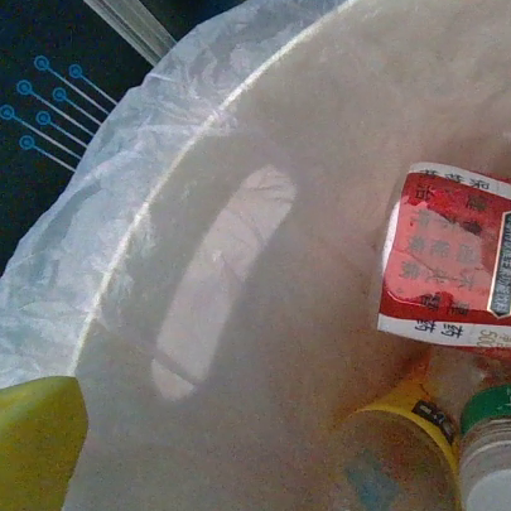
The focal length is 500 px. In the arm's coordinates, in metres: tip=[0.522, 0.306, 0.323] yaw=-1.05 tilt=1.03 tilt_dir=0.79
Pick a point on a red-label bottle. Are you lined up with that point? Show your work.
Red-label bottle: at (459, 261)
Where the gripper would land if lowered vertically: (456, 450)
Offset right in the picture ≈ 0.022 m
Offset up in the picture ≈ 0.051 m
Picture right, in the arm's axes = (cos(yaw), sin(yaw)) = (cos(-1.05), sin(-1.05)) = (0.498, -0.867)
Picture up, in the arm's axes = (-sin(yaw), cos(yaw)) = (0.867, 0.498)
Move = offset right * picture right + offset up * picture up = 0.022 * (0.498, -0.867) + 0.051 * (0.867, 0.498) = (0.055, 0.006) m
Goal = tip + move = (0.522, 0.306) + (0.055, 0.006) = (0.577, 0.312) m
Length of the move = sqrt(0.055^2 + 0.006^2) = 0.055 m
Lined up (within 0.02 m)? 0.055 >= 0.02, so no
